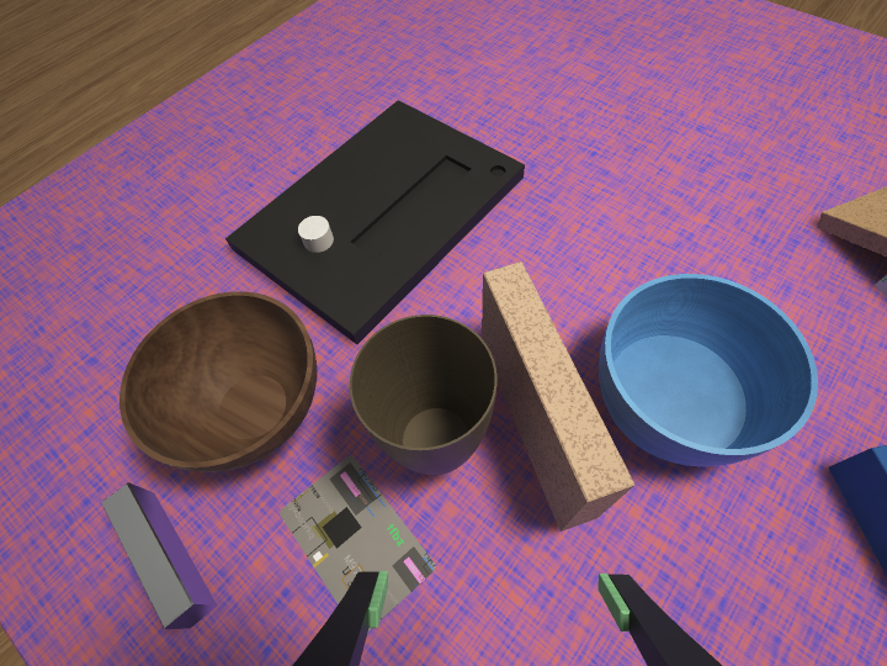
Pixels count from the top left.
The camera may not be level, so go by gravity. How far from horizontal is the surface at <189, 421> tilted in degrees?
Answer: around 48°
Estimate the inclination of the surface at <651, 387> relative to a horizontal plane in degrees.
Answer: around 0°
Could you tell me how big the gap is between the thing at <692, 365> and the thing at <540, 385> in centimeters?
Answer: around 2.4 cm
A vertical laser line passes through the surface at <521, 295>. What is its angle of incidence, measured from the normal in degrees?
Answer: around 0°
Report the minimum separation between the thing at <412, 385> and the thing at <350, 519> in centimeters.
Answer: around 2.4 cm
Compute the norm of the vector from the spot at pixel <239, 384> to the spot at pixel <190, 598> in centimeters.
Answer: around 13.4 cm
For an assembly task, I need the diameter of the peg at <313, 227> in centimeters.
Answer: around 2.3 cm
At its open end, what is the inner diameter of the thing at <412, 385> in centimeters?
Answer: around 6.8 cm
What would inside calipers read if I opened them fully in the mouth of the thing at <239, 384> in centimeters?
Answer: around 10.4 cm
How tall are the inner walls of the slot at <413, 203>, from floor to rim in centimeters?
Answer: around 0.4 cm
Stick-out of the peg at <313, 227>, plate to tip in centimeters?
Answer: around 1.5 cm
